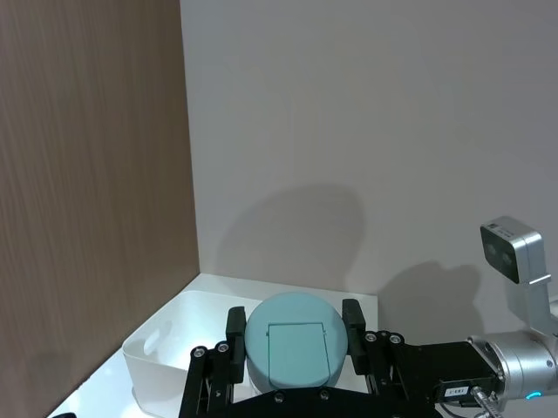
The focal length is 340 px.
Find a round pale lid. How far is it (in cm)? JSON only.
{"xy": [294, 344], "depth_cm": 16.3}
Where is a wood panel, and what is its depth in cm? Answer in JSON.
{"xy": [88, 174], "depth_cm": 57.1}
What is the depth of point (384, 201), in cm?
78.8
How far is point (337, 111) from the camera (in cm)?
75.6
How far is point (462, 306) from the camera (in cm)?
81.0
